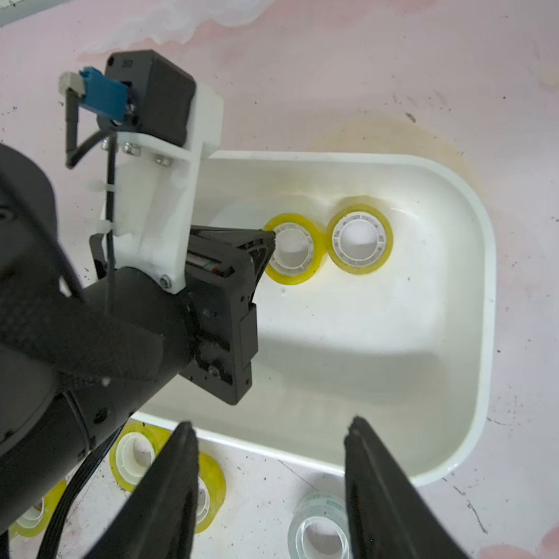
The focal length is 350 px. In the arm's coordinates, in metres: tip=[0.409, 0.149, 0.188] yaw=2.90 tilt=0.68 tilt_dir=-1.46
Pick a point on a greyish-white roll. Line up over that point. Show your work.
Greyish-white roll: pixel (314, 506)
Going straight down, the gripper lands at: (331, 354)
Gap right in the picture ≈ -0.013 m
Gap up in the picture ≈ -0.095 m
Picture right, in the arm's axes = (cos(yaw), sin(yaw)) = (cos(2.90), sin(2.90)) = (-0.971, 0.239)
Picture up, in the arm's axes = (-sin(yaw), cos(yaw)) = (-0.239, -0.971)
Move = gap right × picture right + gap up × picture up = -0.013 × (-0.971, 0.239) + (-0.095) × (-0.239, -0.971) = (0.035, 0.089) m
New position = tip + move = (0.409, 0.149) + (0.035, 0.089) = (0.444, 0.238) m
Distance to move = √(0.035² + 0.089²) = 0.096 m
Lined up already (within 0.02 m)? 0.096 ≥ 0.02, so no
